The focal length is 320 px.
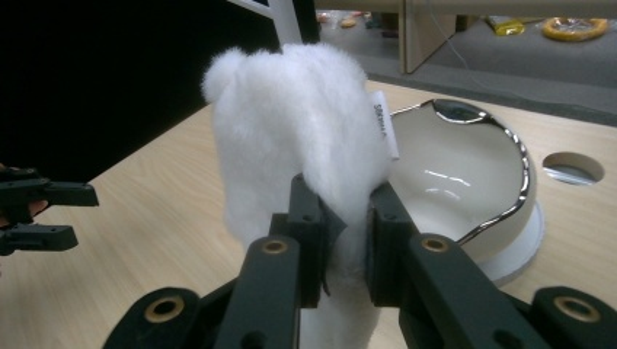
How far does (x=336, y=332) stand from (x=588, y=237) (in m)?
0.278

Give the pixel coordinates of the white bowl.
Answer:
(466,181)

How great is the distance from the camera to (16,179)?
295mm

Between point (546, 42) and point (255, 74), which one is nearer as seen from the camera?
point (255, 74)

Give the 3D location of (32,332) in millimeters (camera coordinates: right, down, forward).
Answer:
(-279, 160, 319)

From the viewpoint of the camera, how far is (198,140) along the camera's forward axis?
519 mm

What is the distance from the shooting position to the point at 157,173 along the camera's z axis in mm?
475

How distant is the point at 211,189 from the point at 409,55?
65.44 inches

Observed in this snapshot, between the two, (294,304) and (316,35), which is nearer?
(294,304)

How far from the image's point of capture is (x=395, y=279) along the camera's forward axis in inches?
3.15

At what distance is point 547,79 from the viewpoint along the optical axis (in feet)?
4.890

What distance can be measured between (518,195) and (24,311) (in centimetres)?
48.3

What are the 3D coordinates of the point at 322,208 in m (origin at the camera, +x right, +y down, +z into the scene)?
(0.004, 0.010, 0.088)

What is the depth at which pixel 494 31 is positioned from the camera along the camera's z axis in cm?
197.0

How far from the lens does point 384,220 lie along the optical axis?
78mm

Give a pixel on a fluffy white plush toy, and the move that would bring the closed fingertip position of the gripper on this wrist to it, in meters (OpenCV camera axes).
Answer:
(291,137), offset (-0.014, -0.018, -0.014)

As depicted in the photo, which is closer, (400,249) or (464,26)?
(400,249)

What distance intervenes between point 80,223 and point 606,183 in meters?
0.612

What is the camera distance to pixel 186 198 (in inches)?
16.53
